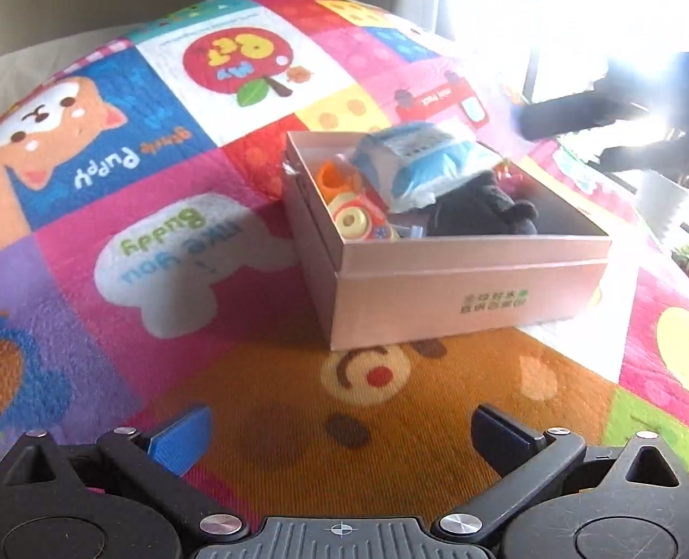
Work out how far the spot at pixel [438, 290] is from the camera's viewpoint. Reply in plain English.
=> In this image, the depth of the spot at pixel [438, 290] is roughly 21.3 centimeters.
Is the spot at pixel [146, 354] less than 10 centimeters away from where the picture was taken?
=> No.
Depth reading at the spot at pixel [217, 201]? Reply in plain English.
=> The distance between the camera and the spot at pixel [217, 201] comes out to 34.4 centimeters.
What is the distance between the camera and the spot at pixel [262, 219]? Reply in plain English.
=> The spot at pixel [262, 219] sits 34.2 centimeters from the camera.
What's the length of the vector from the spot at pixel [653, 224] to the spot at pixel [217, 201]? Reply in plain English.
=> The distance from the spot at pixel [653, 224] to the spot at pixel [217, 201] is 186.4 centimeters.
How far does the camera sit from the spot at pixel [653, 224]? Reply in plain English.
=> The range from the camera to the spot at pixel [653, 224] is 143.2 centimeters.
